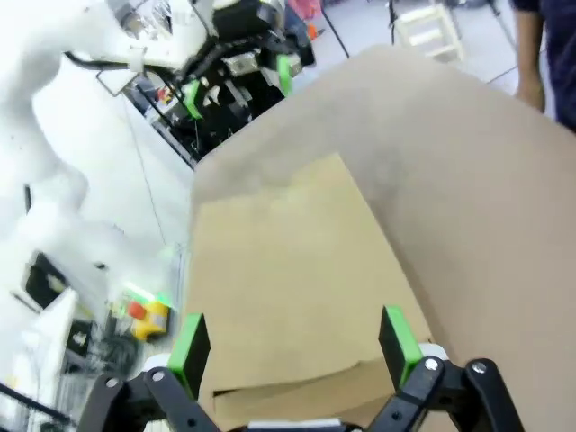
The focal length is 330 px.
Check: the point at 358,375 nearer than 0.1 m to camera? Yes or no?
no
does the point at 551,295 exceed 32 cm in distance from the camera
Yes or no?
no
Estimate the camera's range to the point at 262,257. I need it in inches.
11.9 in
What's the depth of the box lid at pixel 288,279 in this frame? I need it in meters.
0.272 m
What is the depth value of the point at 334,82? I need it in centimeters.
70.6 cm
